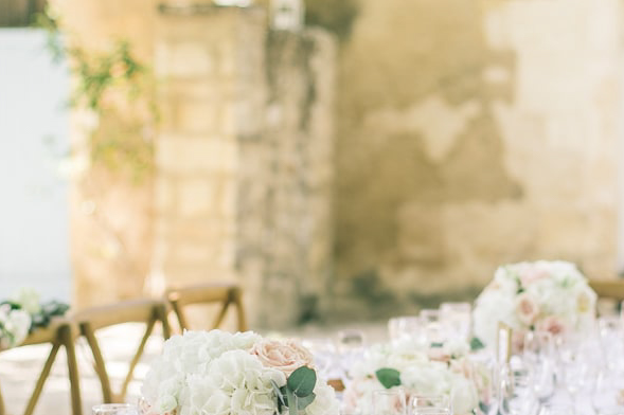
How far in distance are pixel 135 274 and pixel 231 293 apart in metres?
5.19

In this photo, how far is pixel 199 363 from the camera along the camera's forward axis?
7.52ft

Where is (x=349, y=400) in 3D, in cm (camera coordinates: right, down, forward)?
(8, 41, 294)

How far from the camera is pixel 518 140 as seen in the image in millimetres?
9651

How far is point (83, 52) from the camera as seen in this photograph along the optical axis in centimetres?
955

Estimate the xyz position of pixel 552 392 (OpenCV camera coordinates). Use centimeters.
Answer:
(58, 44, 330)

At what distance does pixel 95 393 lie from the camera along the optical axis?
22.0 ft

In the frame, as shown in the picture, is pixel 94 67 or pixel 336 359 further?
pixel 94 67

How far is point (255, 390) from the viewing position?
7.32ft

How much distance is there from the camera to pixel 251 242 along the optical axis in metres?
8.67

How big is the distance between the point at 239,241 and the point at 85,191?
1.75m

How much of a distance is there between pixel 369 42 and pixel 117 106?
1810 millimetres

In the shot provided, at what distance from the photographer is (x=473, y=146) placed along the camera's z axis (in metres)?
9.72

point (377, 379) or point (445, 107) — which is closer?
point (377, 379)

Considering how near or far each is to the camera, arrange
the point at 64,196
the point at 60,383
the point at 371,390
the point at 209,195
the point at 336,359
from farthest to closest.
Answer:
the point at 64,196, the point at 209,195, the point at 60,383, the point at 336,359, the point at 371,390

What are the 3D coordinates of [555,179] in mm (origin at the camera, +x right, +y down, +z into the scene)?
(1687, -194, 9604)

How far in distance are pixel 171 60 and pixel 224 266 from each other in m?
1.32

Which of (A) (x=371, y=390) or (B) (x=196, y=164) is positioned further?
(B) (x=196, y=164)

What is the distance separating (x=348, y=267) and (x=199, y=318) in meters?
1.83

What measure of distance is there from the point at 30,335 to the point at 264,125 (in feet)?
16.8

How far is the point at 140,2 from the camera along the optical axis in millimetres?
9890

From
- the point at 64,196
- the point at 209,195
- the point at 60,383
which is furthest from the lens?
the point at 64,196

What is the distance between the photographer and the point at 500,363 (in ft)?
10.7
